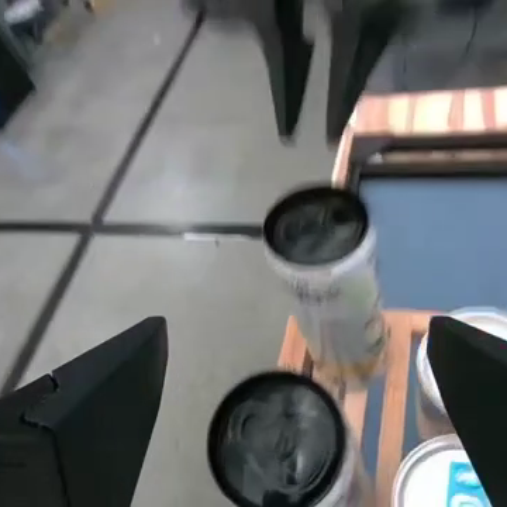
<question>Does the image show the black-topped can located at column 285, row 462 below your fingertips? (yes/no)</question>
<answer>Yes.</answer>
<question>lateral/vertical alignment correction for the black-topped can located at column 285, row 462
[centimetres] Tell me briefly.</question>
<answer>Translate 0.0 cm to the left and 7.0 cm down.</answer>
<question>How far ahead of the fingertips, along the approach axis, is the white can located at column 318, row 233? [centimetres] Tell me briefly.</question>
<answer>I'd say 12.2 cm.</answer>
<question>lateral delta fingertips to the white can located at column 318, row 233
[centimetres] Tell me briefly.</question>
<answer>2.0 cm to the right, more or less.</answer>
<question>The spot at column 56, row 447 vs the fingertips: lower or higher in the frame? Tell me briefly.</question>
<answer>The spot at column 56, row 447 is lower in the frame.</answer>
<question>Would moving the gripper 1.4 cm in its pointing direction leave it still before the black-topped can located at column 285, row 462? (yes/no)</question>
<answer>Yes.</answer>
